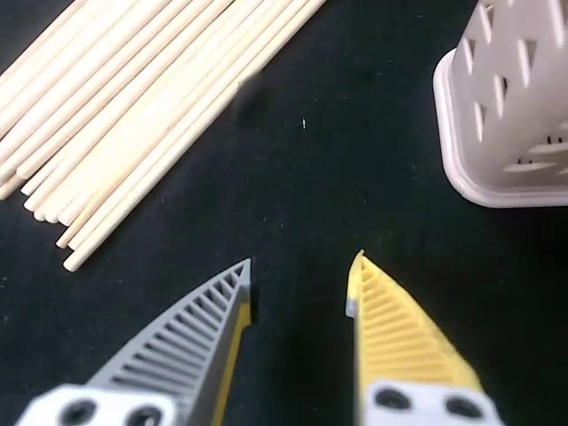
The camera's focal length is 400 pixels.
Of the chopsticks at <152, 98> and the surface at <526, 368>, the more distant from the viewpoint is the chopsticks at <152, 98>.
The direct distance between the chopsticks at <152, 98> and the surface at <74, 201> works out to 2.1 inches.
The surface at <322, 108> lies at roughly 6.7 inches from the camera.
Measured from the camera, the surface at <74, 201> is 6.5 inches away.
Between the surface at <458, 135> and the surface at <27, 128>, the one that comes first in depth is the surface at <458, 135>.
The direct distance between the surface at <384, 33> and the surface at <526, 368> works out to 5.6 inches.
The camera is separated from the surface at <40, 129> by 7.0 inches.
